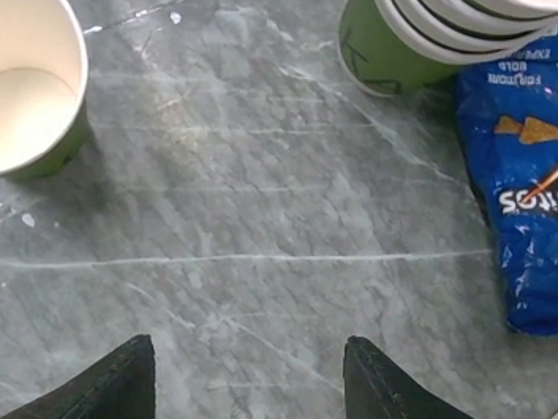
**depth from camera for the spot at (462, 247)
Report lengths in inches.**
about 15in

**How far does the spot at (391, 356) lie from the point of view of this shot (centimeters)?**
about 37cm

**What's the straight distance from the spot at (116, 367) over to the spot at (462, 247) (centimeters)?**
about 31cm

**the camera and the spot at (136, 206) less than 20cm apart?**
no

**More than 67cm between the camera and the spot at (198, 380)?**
no

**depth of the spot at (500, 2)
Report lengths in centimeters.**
about 23cm

